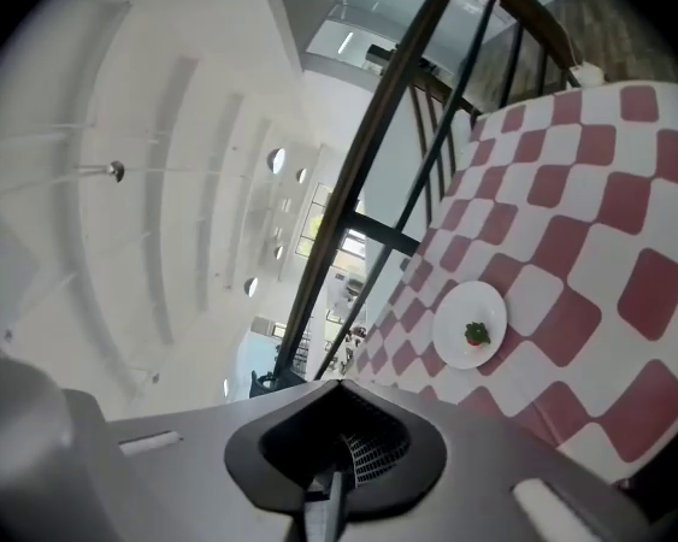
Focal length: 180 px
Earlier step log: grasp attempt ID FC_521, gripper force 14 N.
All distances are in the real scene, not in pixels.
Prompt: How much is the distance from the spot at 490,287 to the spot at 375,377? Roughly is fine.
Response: 40 cm.

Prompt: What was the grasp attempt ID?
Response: The grasp attempt ID was FC_521.

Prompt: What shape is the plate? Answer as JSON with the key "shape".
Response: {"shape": "round"}

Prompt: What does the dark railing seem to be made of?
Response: Wood and metal

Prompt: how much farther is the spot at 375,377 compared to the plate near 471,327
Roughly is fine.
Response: 24 cm.

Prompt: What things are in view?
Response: A checkered table covering, a dish with a small red and green item, a dark railing, a white ceiling with lights, and part of a grey gripper are in view.

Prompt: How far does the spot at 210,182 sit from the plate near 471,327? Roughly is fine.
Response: 450 cm.

